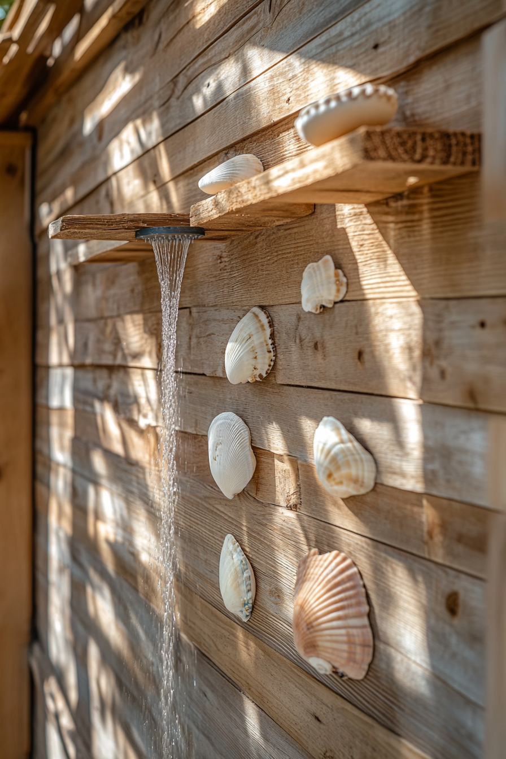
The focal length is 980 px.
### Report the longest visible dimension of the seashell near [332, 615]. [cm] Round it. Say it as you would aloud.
Thirteen centimetres

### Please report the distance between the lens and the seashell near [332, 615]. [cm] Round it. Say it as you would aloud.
One hundred centimetres

